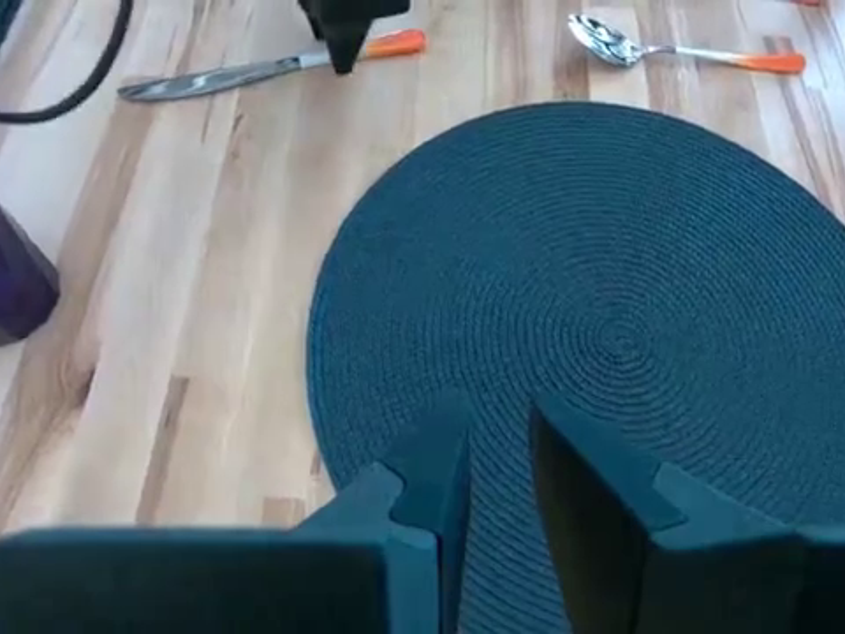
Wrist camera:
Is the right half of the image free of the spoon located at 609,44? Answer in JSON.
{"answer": "no"}
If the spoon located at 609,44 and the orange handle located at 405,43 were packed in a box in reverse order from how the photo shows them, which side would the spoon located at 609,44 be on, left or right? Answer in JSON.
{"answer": "left"}
